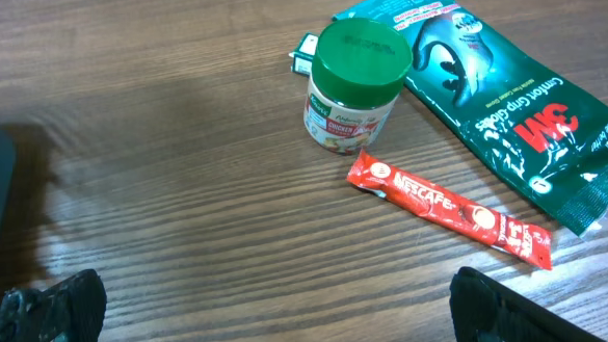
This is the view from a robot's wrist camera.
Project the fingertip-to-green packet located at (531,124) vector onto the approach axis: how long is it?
Looks like 206 mm.
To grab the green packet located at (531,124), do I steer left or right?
Should be right.
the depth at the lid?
Its depth is about 223 mm.
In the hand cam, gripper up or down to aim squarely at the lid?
Nudge it up.
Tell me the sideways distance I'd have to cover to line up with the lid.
I'd say 55 mm right.
